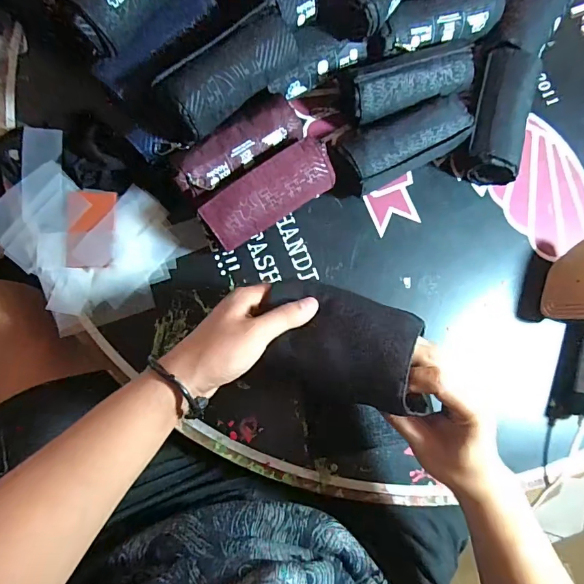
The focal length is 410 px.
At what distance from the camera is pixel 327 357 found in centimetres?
45.4

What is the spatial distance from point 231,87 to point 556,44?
0.451 m

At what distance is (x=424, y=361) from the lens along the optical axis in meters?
0.311

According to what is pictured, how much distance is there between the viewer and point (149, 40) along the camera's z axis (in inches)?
15.50

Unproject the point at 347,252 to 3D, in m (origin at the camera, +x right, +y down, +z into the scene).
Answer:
(0.066, -0.046, 0.477)

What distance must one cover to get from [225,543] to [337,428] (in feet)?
0.524

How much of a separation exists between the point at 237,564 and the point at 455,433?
19.9 cm

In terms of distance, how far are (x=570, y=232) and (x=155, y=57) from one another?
511 mm

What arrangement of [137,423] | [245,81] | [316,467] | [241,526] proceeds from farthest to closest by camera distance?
[316,467]
[245,81]
[241,526]
[137,423]

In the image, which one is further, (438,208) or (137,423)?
(438,208)

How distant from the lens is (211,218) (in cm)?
41.6

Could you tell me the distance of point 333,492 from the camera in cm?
43.3

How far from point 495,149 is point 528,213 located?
10.2 cm

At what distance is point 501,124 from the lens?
1.505 ft

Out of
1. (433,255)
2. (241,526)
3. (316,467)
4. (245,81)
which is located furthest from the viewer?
(433,255)

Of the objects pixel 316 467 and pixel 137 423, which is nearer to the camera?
pixel 137 423

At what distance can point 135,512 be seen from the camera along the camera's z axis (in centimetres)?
40.8

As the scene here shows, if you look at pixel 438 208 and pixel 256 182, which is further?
pixel 438 208

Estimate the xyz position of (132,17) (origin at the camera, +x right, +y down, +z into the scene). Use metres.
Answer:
(-0.146, -0.251, 0.375)

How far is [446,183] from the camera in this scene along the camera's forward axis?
0.501 metres

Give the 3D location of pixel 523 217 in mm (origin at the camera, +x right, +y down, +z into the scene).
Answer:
(283, -92, 499)

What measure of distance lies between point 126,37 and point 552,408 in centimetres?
58.5

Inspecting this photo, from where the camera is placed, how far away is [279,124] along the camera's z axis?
1.431ft
